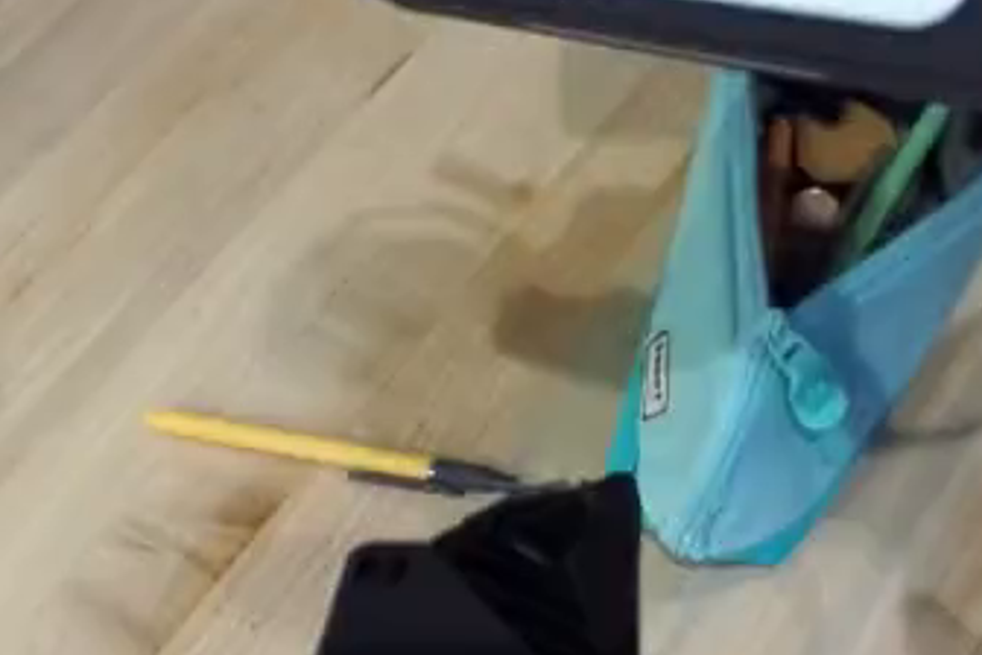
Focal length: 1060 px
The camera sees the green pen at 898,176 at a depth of 41.4 centimeters.
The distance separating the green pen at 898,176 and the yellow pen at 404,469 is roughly 22.2 centimeters.
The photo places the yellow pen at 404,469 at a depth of 40.6 centimeters.
